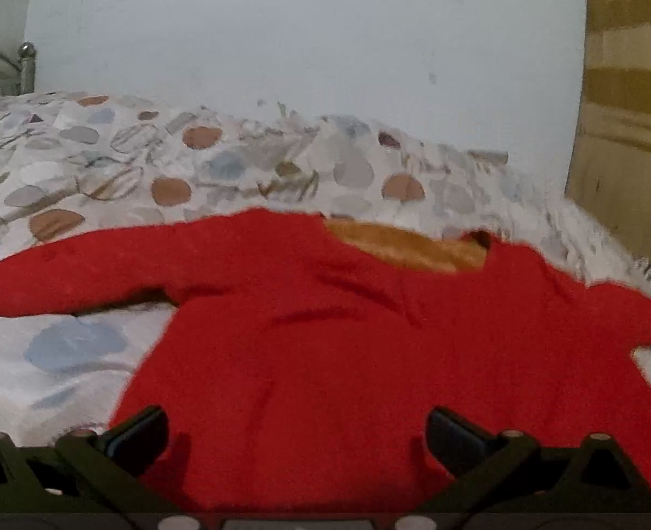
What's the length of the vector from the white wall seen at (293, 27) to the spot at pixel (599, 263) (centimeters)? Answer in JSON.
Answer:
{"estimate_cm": 127.3}
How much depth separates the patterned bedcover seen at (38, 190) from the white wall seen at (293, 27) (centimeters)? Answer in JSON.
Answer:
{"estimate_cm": 90.2}
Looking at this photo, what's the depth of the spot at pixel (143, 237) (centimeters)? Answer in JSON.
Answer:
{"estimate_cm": 33.8}
